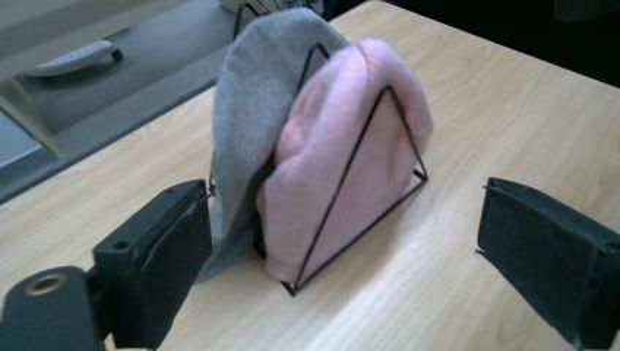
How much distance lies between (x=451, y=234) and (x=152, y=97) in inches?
56.85

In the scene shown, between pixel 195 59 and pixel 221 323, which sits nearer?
pixel 221 323

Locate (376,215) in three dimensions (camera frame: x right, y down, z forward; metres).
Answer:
(0.066, 0.040, 0.319)

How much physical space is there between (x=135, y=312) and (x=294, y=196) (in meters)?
0.15

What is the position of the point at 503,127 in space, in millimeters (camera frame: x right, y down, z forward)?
(240, -59, 392)

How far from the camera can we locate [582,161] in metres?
0.35

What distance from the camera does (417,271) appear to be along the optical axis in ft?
0.96

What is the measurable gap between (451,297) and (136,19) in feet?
4.54

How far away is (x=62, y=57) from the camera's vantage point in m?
1.46

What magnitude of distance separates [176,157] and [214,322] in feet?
0.70

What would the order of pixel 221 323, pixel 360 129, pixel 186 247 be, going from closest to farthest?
pixel 186 247 → pixel 360 129 → pixel 221 323

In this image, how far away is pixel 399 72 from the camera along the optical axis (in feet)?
0.59

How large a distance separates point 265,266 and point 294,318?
0.05m

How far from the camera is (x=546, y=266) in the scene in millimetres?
70

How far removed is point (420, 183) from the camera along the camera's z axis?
1.148ft

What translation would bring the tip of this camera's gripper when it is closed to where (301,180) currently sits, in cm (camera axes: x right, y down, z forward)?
(-1.5, -0.4, 9.3)

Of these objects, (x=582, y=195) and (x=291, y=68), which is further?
(x=582, y=195)

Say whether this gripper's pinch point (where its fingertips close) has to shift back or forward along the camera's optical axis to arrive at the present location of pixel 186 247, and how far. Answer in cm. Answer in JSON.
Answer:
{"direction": "back", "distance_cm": 3.5}

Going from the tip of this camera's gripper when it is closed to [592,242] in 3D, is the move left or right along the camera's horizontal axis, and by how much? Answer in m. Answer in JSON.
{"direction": "right", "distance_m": 0.044}

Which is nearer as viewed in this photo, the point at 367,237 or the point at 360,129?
the point at 360,129

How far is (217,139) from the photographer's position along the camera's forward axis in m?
0.20

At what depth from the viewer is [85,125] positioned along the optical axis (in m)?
1.33

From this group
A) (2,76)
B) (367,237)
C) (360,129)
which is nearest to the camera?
(360,129)

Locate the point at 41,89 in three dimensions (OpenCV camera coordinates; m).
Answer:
(-1.277, -0.407, 1.495)

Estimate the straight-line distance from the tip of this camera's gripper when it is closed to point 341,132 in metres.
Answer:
0.08

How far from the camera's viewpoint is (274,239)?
9.79 inches

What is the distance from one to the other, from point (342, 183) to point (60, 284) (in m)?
0.19
